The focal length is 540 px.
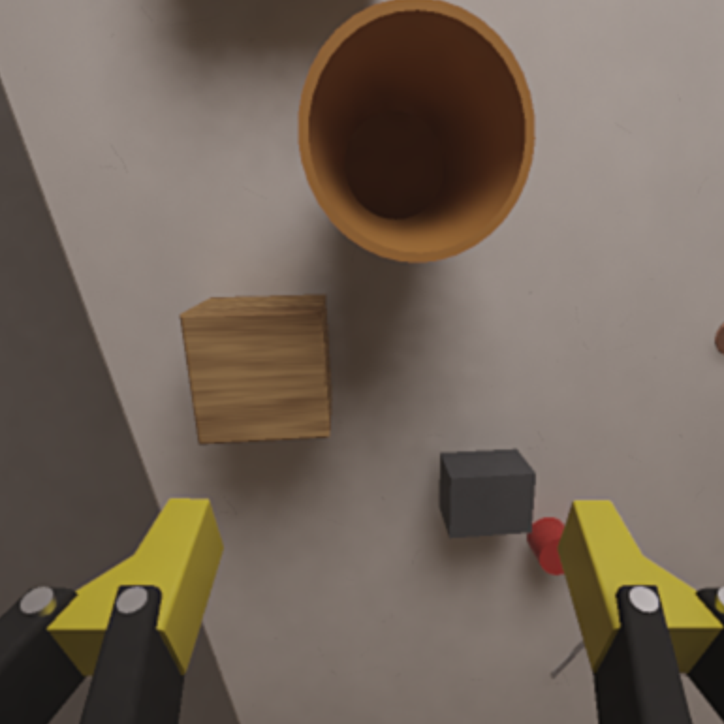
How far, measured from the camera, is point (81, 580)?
1.072 meters

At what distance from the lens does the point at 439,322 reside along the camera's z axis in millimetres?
257

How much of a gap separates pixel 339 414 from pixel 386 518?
64 millimetres

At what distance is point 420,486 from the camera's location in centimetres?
27.8

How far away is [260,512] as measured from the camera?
0.913 feet

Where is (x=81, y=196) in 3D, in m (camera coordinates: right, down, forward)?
(-0.115, -0.068, 0.241)

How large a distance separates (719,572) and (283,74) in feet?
1.160

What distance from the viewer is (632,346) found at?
26.3 centimetres

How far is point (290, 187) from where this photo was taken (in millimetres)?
242

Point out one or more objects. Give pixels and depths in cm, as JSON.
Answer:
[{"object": "cap", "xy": [546, 544], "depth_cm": 26.5}, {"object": "block", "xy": [258, 367], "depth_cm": 20.8}, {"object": "cup", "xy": [416, 128], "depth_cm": 23.4}]

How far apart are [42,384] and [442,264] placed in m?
0.937

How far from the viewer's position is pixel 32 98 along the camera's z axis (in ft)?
0.762

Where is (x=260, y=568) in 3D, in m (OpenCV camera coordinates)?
(-0.054, 0.112, 0.286)

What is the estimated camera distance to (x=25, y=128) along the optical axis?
235mm

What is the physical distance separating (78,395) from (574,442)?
3.060ft
